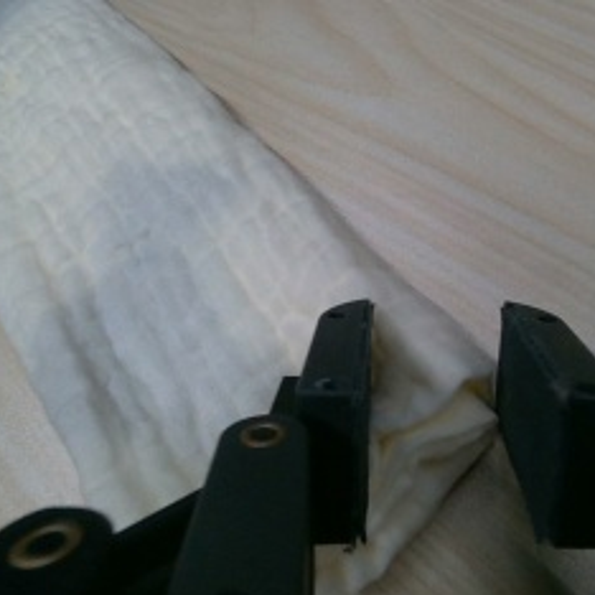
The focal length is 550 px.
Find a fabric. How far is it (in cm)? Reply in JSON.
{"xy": [161, 255], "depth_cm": 11.2}
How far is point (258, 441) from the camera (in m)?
0.067
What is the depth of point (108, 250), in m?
0.114
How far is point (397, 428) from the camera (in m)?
0.087
